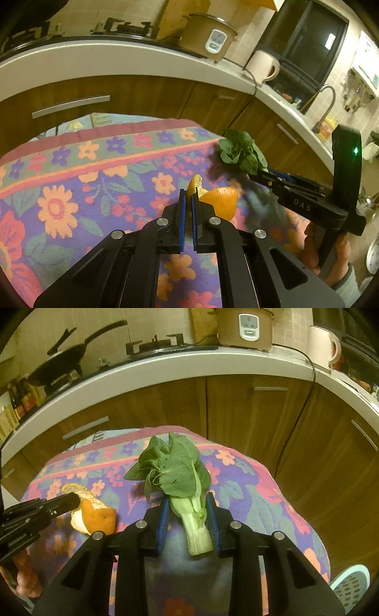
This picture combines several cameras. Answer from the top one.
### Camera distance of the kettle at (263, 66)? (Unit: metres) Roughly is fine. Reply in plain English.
Roughly 0.69 metres.

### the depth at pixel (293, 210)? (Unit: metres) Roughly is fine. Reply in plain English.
Estimated at 0.11 metres.

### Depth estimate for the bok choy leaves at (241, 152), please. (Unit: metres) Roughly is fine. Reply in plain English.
Approximately 0.19 metres.

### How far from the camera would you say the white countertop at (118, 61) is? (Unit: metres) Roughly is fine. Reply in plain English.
It's roughly 0.17 metres from the lens.

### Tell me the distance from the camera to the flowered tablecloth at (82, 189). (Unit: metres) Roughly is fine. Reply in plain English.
It's 0.12 metres away.

